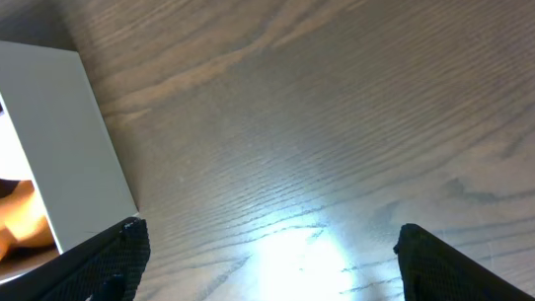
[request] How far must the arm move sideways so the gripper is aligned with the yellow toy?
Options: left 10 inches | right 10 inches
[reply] left 10 inches
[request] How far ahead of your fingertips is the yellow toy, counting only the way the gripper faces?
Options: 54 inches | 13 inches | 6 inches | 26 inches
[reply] 6 inches
